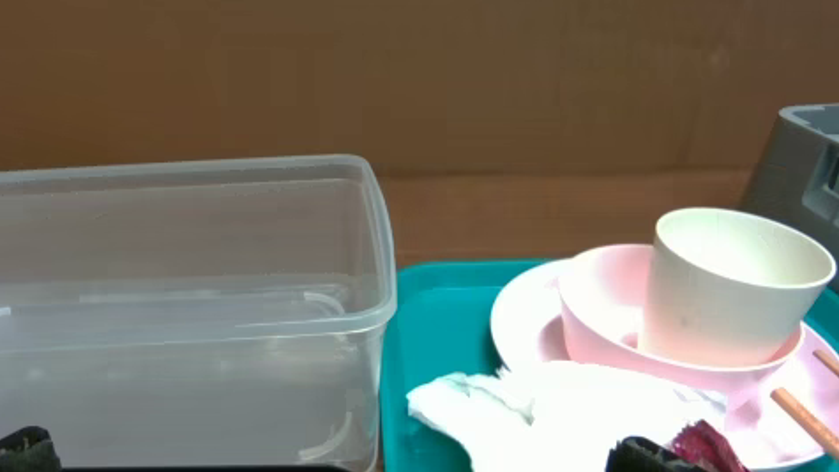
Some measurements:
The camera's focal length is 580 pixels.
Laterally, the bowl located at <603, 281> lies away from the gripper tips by 0.169 m right.
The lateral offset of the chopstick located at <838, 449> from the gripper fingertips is 0.224 m right.
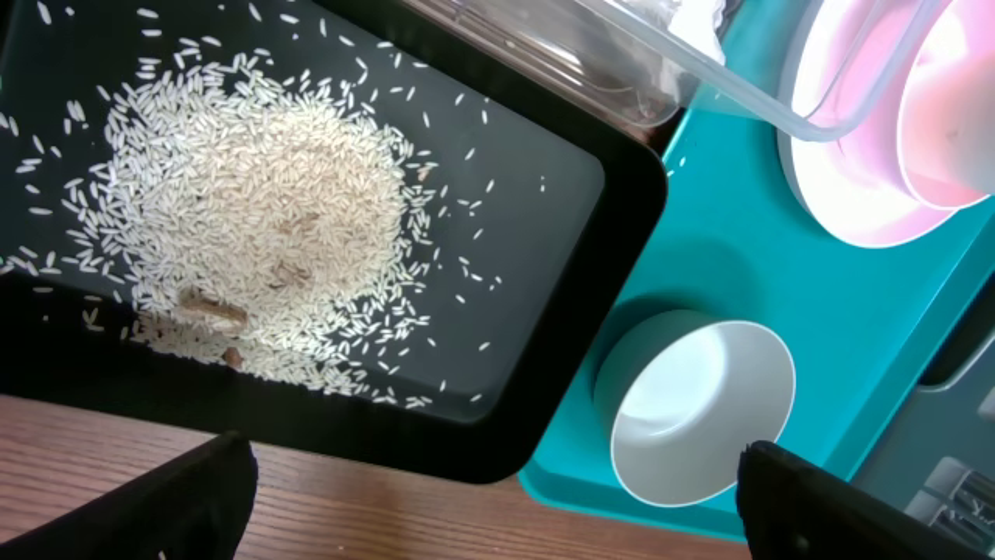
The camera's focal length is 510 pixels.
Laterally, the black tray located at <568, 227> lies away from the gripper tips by 0.037 m right.
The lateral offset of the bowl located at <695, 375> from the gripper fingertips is 0.128 m right.
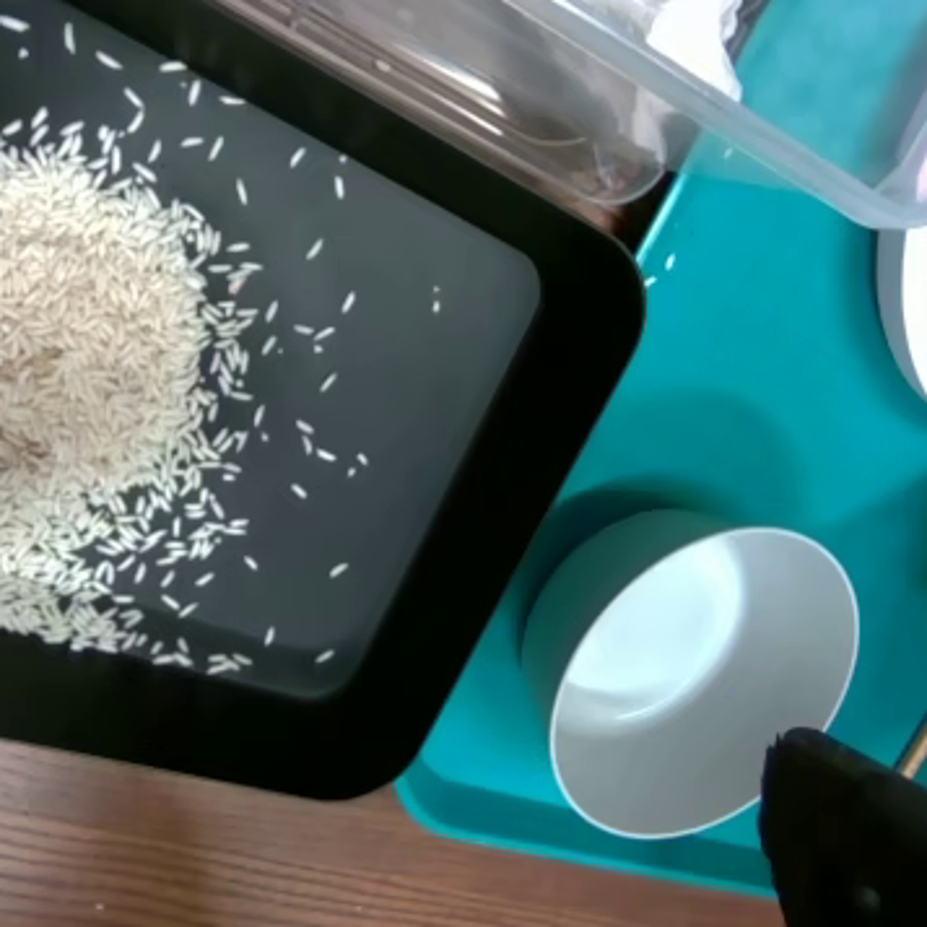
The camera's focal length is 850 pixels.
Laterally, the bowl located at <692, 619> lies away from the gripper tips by 0.128 m right.
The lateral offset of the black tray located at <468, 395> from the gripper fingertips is 0.034 m right.
